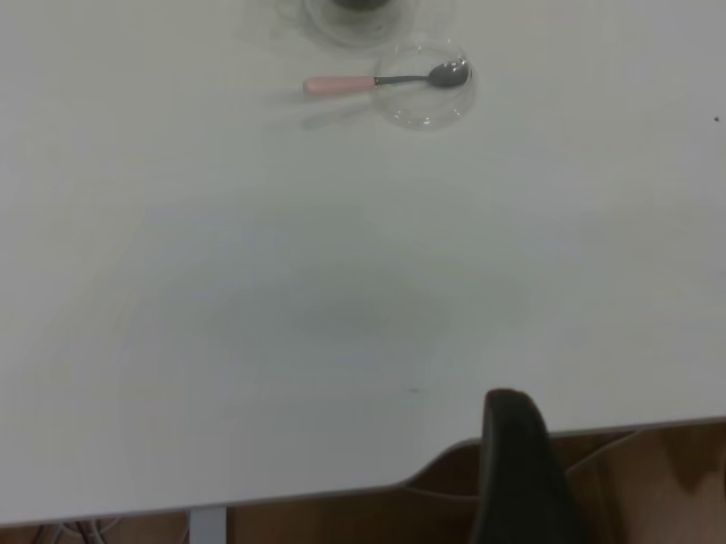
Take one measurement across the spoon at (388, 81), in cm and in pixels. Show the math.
Actual size ≈ 13.7 cm
Edges: (307, 91), (469, 72)
Size in the image = √((469 − 307)² + (91 − 72)²) = 163 px
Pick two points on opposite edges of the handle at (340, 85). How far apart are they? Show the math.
Actual size ≈ 5.8 cm
Edges: (304, 87), (374, 85)
Size in the image = √((374 − 304)² + (87 − 85)²) = 70 px
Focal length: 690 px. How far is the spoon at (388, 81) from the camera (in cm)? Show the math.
Distance = focal length × actual size / size in the image = 690 × 13.7 / 163 = 58.0 cm
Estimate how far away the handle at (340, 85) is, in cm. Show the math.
Distance = focal length × actual size / size in the image = 690 × 5.8 / 70 = 57.2 cm
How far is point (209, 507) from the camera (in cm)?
44.7
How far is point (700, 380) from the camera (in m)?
0.482
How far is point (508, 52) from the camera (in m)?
0.597
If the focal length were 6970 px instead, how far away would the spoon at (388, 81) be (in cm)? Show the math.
Distance = focal length × actual size / size in the image = 6970 × 13.7 / 163 = 585.8 cm
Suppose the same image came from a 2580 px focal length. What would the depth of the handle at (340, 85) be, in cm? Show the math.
Distance = focal length × actual size / size in the image = 2580 × 5.8 / 70 = 213.8 cm
